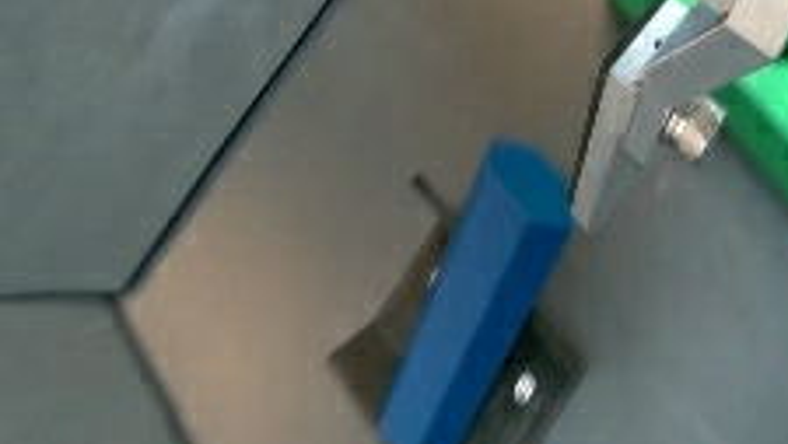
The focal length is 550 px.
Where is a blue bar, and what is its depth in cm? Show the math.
Location: (513, 232)
Edges: (429, 293), (520, 330)
Apparent size = √((520 - 429)² + (330 - 293)²) = 98 px
Actual size ≈ 4.7 cm
Depth = focal length × actual size / apparent size = 550 × 4.7 / 98 = 26.4 cm
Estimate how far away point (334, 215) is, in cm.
40.6
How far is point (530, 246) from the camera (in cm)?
24.4
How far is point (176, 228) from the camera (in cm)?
44.0
